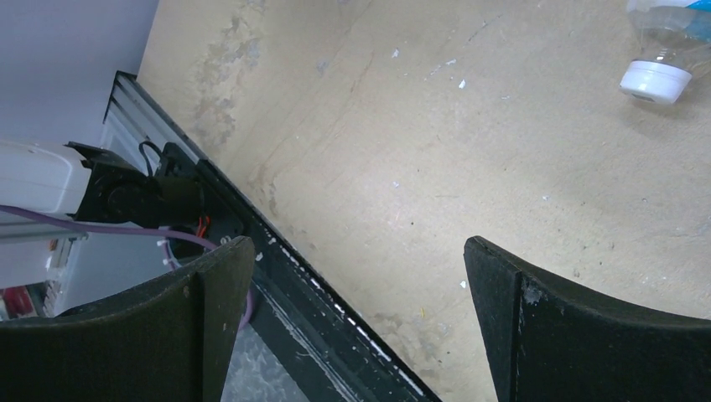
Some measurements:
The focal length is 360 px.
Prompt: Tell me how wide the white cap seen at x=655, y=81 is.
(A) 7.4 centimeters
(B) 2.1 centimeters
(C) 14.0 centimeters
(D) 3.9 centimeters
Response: B

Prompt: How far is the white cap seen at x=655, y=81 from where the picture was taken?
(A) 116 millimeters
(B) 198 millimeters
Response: B

